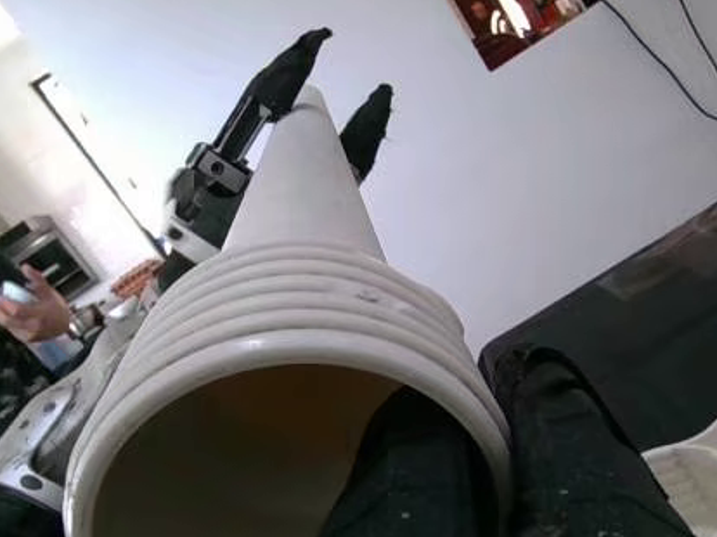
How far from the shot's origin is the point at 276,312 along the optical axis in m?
0.07

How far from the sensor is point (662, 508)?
63 mm

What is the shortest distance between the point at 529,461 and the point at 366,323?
0.071 feet

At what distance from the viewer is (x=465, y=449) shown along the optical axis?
69mm

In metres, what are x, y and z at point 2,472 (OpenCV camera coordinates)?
(-0.134, 0.078, 0.272)

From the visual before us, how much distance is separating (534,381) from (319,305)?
27mm

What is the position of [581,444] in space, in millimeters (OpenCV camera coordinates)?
(22, 18, 68)

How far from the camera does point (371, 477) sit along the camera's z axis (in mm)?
67

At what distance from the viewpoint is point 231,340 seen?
71 millimetres

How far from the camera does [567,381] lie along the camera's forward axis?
0.08 meters

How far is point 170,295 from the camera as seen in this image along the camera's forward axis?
88 mm

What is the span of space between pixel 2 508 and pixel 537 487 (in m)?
0.26

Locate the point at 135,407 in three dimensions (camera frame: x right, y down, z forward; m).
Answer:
(-0.022, 0.014, 0.072)

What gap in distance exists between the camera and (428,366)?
0.235 feet

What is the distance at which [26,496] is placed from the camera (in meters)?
0.26
